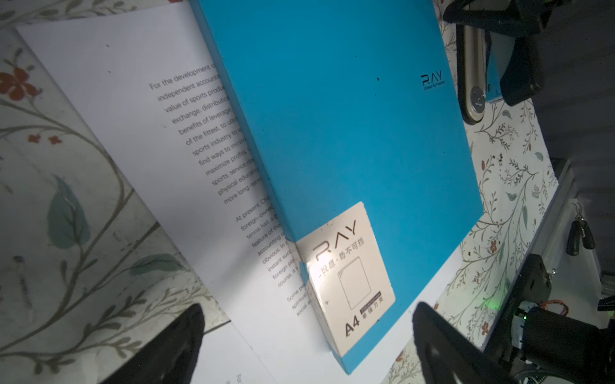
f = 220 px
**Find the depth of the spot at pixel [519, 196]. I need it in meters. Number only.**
0.305

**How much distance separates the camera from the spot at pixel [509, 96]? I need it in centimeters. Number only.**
20.8

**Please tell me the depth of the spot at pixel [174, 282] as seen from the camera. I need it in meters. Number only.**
0.122

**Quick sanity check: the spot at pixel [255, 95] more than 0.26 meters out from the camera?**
no

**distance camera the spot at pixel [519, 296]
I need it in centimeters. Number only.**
28.5

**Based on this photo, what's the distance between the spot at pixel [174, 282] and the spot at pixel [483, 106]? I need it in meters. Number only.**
0.340

